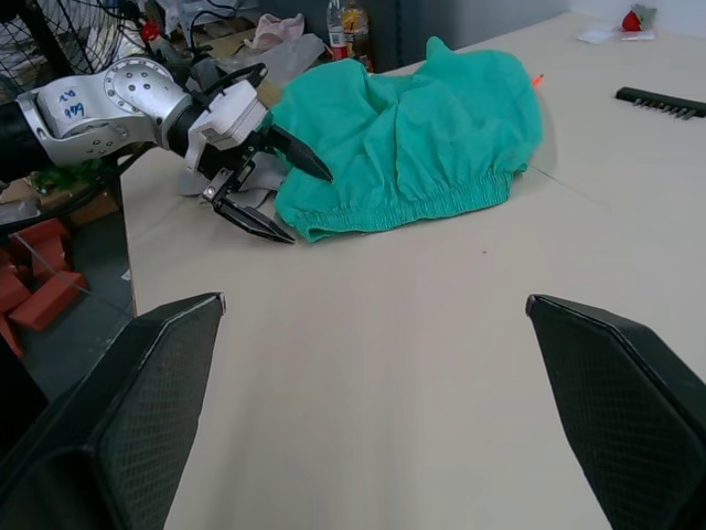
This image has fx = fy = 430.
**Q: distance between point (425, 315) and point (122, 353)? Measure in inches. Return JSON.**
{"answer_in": 10}

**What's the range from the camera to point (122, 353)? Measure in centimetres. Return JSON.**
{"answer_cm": 7}

